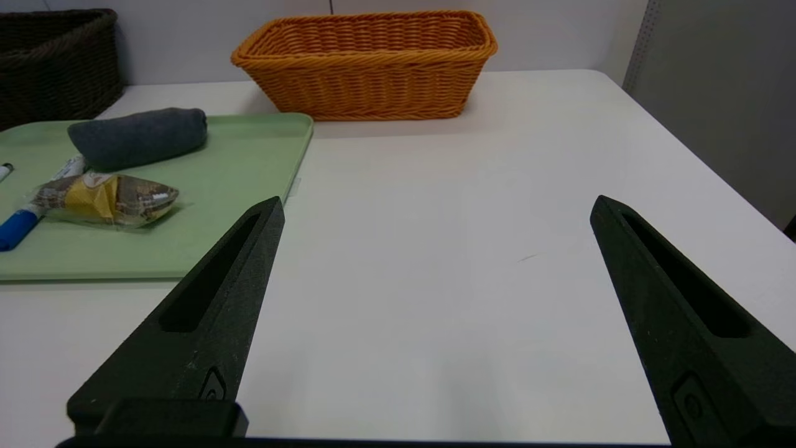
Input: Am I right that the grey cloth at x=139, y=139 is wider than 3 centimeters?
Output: Yes.
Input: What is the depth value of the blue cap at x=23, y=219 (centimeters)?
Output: 33.5
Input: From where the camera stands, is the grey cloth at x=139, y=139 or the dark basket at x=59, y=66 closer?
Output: grey cloth
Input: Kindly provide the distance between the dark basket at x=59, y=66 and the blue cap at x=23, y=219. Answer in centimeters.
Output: 24.8
